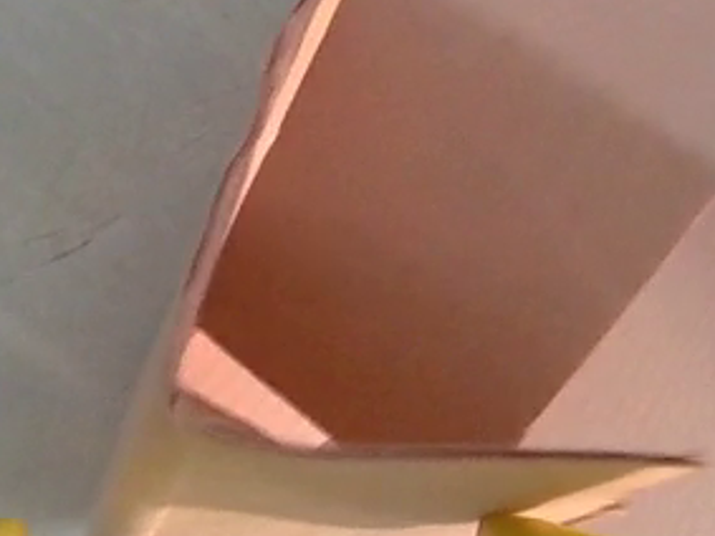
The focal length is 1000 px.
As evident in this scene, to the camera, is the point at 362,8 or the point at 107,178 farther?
the point at 107,178

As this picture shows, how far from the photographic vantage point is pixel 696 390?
10.07 inches

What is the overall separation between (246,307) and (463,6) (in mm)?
41

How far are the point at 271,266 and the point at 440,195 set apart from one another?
0.070 ft

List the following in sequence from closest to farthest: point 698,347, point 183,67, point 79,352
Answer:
1. point 79,352
2. point 183,67
3. point 698,347

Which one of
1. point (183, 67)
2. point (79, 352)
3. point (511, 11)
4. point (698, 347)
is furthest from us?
point (698, 347)

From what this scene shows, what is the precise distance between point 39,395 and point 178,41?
0.257 feet

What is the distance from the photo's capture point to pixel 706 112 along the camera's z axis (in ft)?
0.270

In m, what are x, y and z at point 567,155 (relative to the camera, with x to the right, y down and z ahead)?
(0.017, -0.009, 0.084)

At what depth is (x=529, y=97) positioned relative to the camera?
8.4cm

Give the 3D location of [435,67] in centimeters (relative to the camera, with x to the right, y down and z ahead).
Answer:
(0.7, -1.7, 8.6)

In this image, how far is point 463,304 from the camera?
9.5cm

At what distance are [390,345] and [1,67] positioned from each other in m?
0.113

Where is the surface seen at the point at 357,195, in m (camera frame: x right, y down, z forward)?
(0.000, -0.007, 0.095)

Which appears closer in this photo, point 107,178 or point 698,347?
point 107,178

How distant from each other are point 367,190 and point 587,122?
0.071ft

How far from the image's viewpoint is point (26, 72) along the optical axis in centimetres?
18.1

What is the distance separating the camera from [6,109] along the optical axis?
177mm

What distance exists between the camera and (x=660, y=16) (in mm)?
88

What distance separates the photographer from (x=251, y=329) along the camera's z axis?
0.109 metres

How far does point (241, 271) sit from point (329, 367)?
0.014 m

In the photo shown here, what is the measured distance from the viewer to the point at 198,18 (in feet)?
0.674
